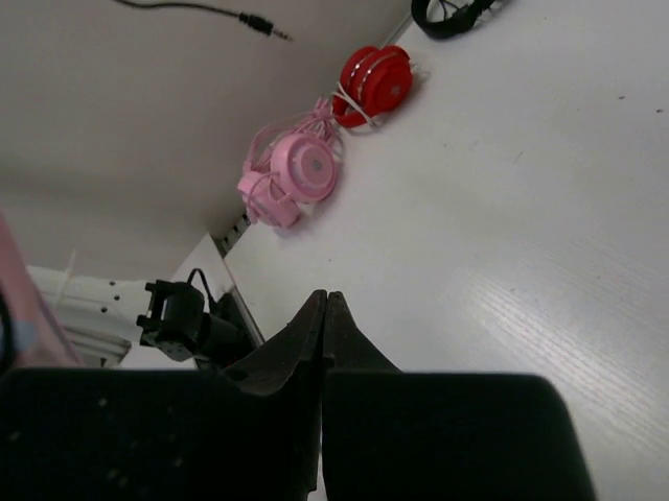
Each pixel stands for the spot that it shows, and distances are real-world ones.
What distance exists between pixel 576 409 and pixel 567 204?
0.615 ft

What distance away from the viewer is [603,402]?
0.994 feet

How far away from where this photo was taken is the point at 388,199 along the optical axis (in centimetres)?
54.9

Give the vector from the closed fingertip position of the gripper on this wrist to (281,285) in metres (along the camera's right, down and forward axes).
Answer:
(-0.086, 0.037, 0.459)

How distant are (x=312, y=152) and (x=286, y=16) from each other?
293 millimetres

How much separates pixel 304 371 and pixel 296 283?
20.34 inches

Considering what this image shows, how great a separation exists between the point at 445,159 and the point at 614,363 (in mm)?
298

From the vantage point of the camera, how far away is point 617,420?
0.293 m

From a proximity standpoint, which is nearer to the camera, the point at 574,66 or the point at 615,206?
the point at 615,206

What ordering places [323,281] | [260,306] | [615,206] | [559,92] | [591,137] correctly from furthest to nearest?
[260,306] → [323,281] → [559,92] → [591,137] → [615,206]

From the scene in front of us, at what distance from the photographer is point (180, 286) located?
520mm

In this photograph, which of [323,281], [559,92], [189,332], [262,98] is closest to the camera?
[559,92]

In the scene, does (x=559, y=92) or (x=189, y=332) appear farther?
(x=189, y=332)

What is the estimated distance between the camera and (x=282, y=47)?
28.60 inches

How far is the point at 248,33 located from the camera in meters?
0.691

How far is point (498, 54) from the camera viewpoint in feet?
1.779

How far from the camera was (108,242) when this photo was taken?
75.4 centimetres

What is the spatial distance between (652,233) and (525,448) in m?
0.387

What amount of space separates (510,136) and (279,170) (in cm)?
30.3

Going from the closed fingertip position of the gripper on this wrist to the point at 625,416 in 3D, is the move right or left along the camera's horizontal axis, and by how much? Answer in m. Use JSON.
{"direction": "right", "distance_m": 0.208}

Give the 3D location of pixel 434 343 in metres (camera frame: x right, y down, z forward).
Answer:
(0.091, 0.097, 0.411)

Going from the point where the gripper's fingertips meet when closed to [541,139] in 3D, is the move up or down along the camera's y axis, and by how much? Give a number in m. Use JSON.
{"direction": "up", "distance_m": 0.136}

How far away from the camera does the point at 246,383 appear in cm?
6.7

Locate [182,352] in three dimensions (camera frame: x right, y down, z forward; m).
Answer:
(-0.207, 0.134, 0.523)

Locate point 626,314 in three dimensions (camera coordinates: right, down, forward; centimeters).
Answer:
(22.2, 5.3, 31.9)

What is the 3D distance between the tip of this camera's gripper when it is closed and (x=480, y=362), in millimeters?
274
